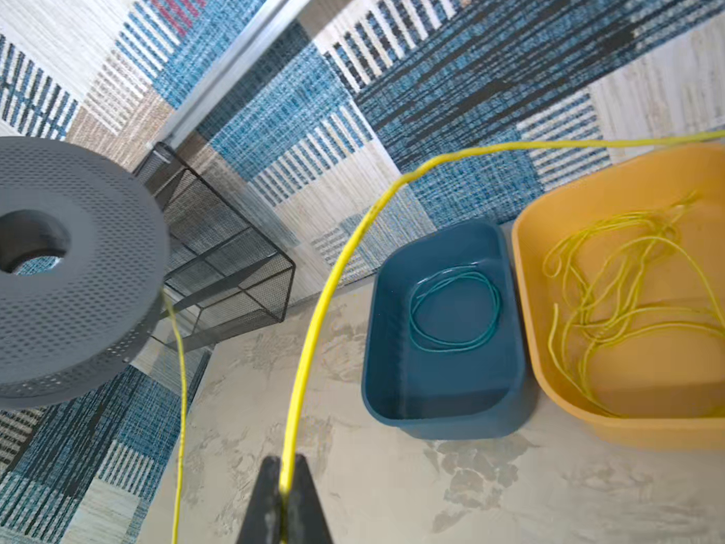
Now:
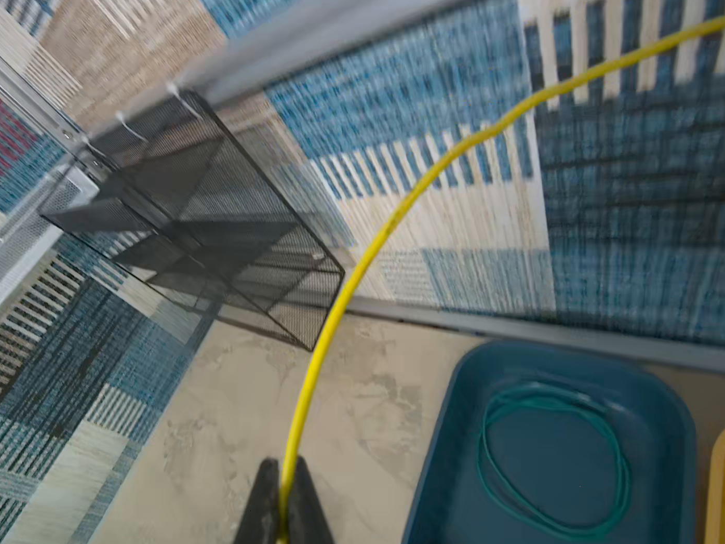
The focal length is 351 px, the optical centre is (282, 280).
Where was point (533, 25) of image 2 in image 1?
[327, 52]
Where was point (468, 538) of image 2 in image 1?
[417, 387]
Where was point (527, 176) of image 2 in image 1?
[369, 138]
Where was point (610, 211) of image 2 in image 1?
[420, 142]
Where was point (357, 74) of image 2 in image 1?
[256, 109]
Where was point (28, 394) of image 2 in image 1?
[43, 452]
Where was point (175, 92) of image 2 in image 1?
[150, 147]
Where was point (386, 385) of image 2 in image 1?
[345, 333]
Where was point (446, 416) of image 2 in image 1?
[376, 306]
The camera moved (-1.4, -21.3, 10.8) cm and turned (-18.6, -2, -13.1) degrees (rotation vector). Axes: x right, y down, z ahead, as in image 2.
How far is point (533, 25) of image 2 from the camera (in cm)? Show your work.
Match in image 1: (327, 52)
Lens distortion: small, but non-square pixels can throw off triangulation
Depth ≈ 21.4 cm
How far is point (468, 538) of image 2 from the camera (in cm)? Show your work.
Match in image 1: (417, 387)
Lens distortion: small, but non-square pixels can throw off triangulation
Depth ≈ 33.3 cm
